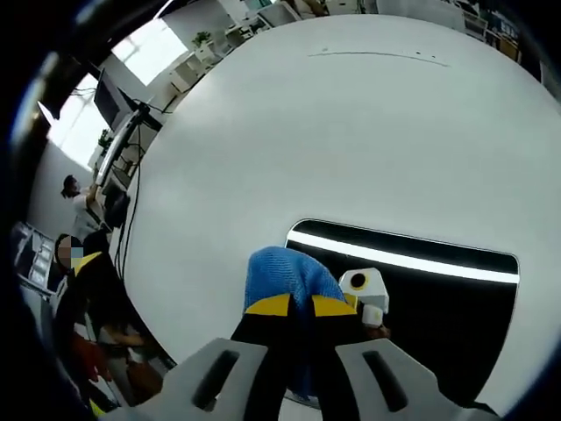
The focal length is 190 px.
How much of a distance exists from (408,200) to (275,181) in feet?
0.42

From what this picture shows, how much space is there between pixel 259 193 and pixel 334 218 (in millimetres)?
83

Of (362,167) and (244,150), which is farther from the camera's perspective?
(244,150)

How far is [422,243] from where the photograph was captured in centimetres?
11.4

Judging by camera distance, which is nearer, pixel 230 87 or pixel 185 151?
pixel 185 151

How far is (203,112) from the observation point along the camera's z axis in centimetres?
33.0

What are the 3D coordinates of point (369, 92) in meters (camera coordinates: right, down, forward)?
(0.108, -0.163, 0.194)

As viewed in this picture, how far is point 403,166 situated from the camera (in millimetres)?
146

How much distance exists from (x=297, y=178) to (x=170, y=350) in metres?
0.28

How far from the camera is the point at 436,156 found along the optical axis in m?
0.14

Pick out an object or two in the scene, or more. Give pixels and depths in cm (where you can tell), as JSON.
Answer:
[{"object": "mirror", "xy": [421, 324]}, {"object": "blue cleaning cloth", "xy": [285, 276], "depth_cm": 10.7}]

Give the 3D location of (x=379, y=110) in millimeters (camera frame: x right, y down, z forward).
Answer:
(107, -124, 178)

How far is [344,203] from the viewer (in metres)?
0.15

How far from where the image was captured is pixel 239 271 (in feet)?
0.54

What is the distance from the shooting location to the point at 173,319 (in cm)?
17.1

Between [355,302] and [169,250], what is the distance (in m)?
0.23

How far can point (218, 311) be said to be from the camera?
0.511ft

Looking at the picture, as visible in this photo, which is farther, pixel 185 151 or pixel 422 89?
pixel 185 151
